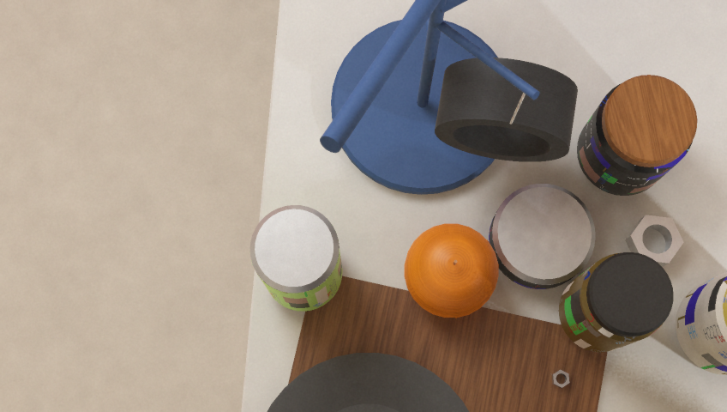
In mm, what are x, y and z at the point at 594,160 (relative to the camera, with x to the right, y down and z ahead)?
(189, -37, 897)

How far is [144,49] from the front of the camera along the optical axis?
1.658 metres

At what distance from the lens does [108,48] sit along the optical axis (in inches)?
65.28

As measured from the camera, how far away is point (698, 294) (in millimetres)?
871

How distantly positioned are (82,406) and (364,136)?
80.0cm

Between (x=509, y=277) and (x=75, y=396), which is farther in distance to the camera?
(x=75, y=396)

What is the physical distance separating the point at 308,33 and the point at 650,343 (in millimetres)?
397

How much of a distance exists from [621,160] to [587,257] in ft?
0.290

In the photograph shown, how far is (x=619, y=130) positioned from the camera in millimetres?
846

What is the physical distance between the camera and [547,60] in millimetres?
970

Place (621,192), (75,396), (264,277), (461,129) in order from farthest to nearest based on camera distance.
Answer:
(75,396) > (621,192) > (461,129) > (264,277)

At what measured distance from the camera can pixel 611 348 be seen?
866 millimetres

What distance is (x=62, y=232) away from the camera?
1599mm

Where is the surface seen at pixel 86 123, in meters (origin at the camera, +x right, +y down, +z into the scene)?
(-0.412, -0.123, 1.634)

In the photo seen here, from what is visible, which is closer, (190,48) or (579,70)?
(579,70)

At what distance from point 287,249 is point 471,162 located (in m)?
0.207

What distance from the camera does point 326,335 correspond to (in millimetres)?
916
